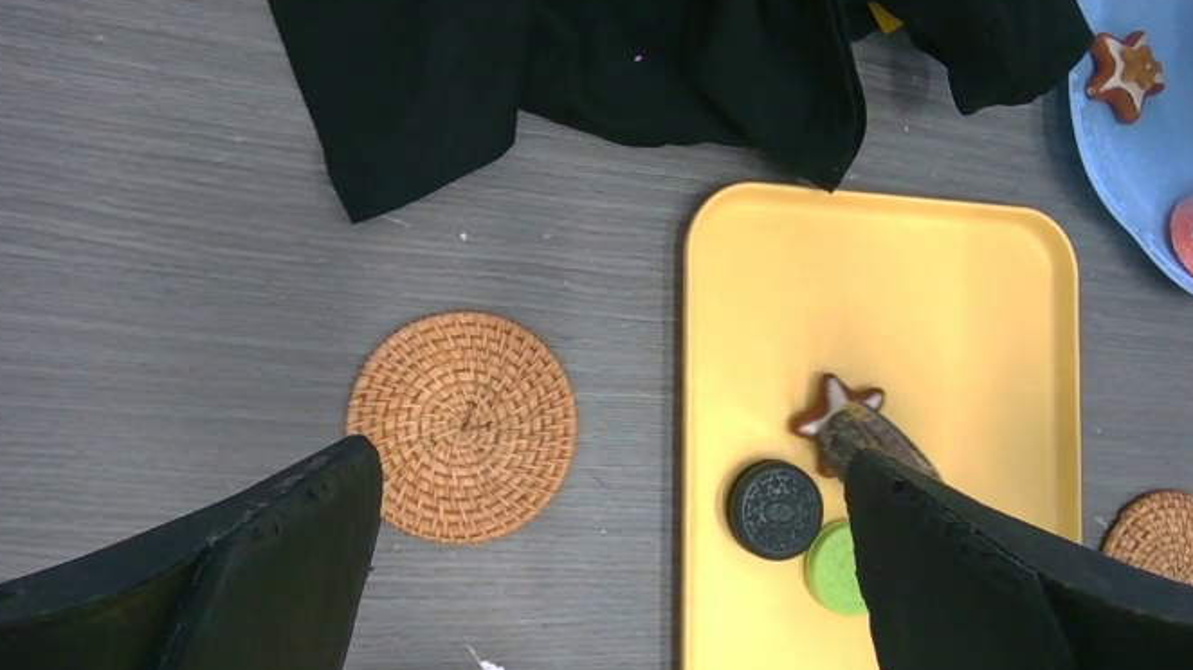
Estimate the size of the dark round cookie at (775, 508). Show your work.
Real size ≈ 4.5 cm
Endpoints: (775, 460), (775, 559)
Size in the image = 559 − 460 = 99 px
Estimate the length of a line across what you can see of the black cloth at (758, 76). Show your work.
Real size ≈ 32.6 cm
Endpoints: (296, 76), (1064, 76)
Size in the image = 1064 − 296 = 768 px
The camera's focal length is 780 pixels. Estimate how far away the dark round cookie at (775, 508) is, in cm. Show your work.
Distance = focal length × real size / size in the image = 780 × 4.5 / 99 = 35.5 cm
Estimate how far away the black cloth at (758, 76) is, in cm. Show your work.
Distance = focal length × real size / size in the image = 780 × 32.6 / 768 = 33.1 cm
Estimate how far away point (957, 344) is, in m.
0.400
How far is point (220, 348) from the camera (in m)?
0.310
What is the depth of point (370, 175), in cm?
31.3
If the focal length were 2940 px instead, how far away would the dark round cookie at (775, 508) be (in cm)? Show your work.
Distance = focal length × real size / size in the image = 2940 × 4.5 / 99 = 133.6 cm
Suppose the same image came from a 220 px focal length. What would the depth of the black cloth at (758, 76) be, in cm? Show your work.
Distance = focal length × real size / size in the image = 220 × 32.6 / 768 = 9.3 cm
